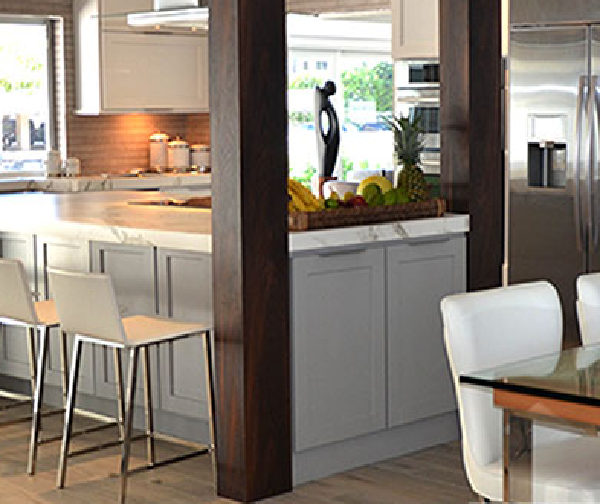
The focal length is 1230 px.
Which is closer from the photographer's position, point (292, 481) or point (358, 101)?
point (292, 481)

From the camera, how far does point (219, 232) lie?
15.0ft

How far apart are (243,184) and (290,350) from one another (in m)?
0.70

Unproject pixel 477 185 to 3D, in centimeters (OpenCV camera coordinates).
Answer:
(79, -30, 556)

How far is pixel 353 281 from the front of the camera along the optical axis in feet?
16.2

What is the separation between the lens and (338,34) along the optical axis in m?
10.3

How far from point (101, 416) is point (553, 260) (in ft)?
9.30

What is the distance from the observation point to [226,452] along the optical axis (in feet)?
15.3

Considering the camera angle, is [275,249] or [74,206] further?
[74,206]

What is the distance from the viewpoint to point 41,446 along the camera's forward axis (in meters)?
5.36

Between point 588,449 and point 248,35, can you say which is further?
point 248,35

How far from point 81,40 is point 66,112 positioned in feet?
1.73

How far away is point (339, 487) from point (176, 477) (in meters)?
0.66

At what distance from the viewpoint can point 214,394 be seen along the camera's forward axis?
4852 mm

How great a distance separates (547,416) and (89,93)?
6.34 metres

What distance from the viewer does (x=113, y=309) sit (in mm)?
4373

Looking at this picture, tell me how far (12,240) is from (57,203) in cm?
38

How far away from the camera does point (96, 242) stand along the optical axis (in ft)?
17.8

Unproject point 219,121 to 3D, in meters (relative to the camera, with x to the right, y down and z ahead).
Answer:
(-0.30, -0.49, 4.55)

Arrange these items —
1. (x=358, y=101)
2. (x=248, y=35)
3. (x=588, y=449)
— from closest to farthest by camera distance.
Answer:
(x=588, y=449) → (x=248, y=35) → (x=358, y=101)

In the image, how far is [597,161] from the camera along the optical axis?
6.85 meters

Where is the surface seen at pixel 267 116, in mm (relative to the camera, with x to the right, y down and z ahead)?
(-119, -504, 4572)

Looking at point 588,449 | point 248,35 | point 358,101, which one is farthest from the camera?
point 358,101
